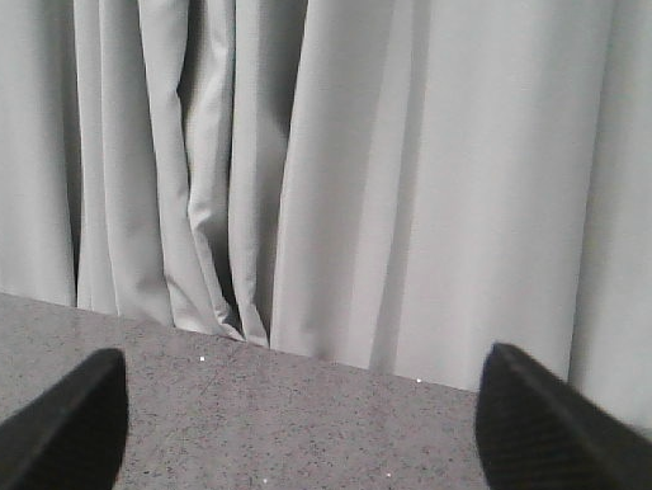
depth order the spot at (614,430) vs the spot at (222,109) - farther: spot at (222,109)
